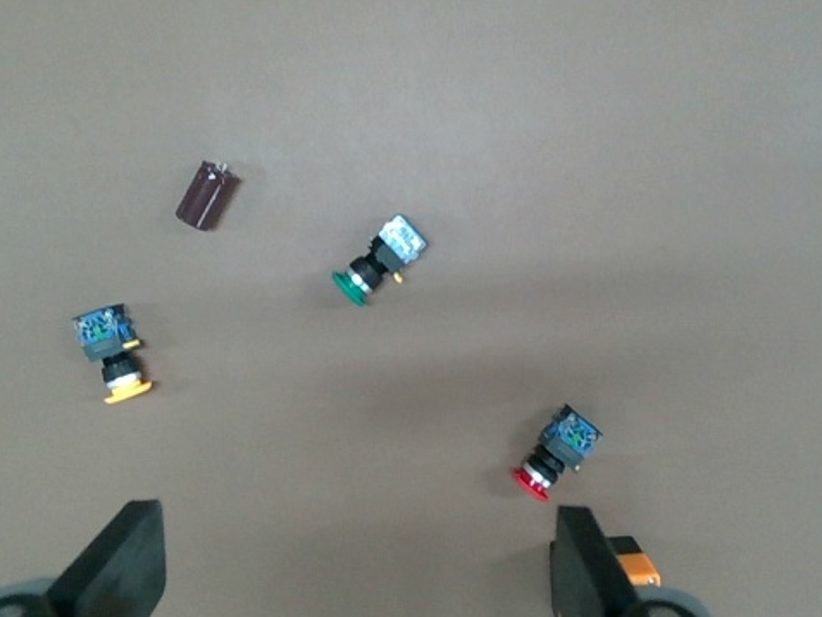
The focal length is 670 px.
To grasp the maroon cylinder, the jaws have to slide left.
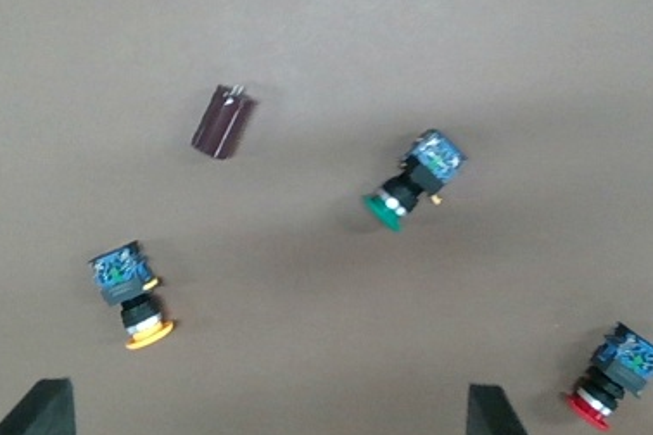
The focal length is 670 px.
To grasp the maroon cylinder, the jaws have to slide left.
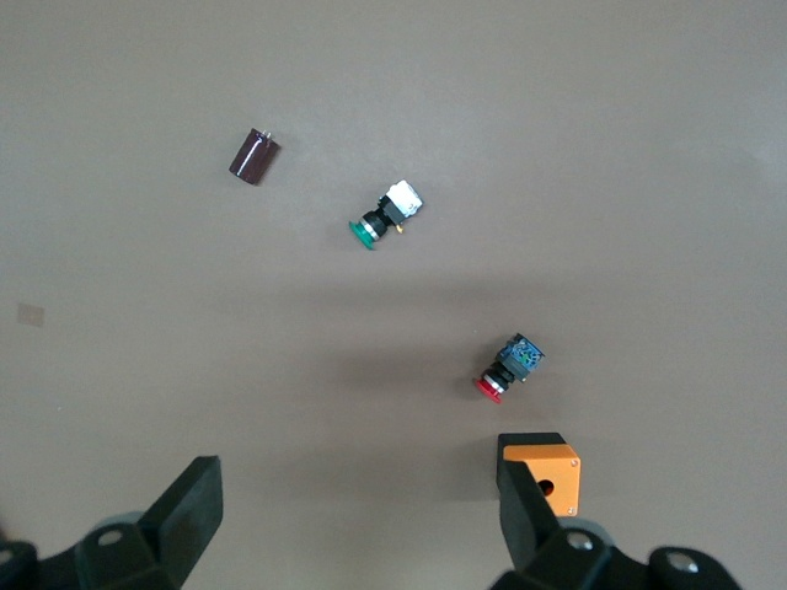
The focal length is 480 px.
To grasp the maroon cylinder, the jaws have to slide left.
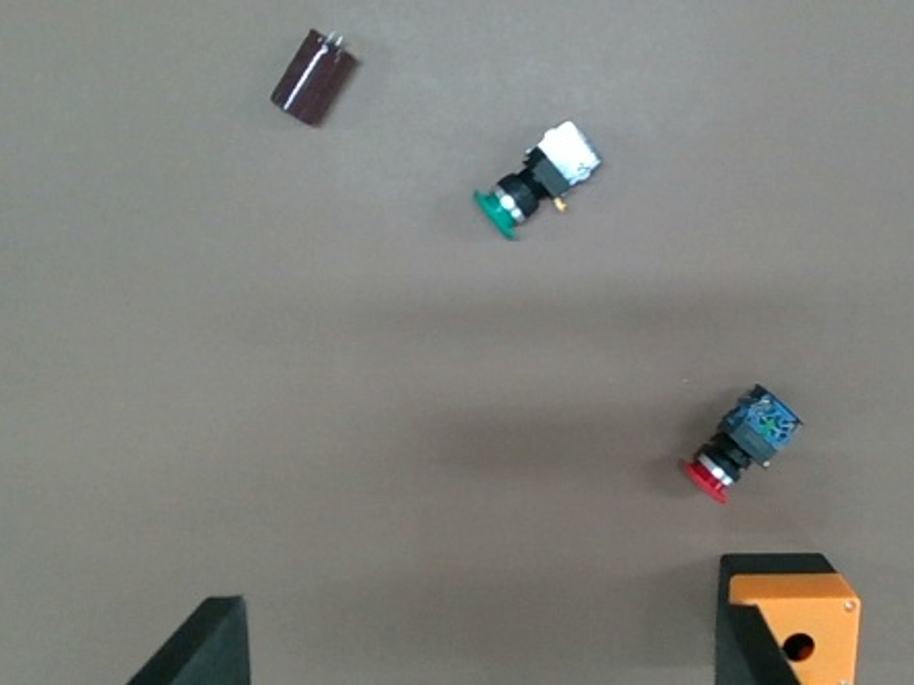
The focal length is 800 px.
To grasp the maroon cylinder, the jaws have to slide left.
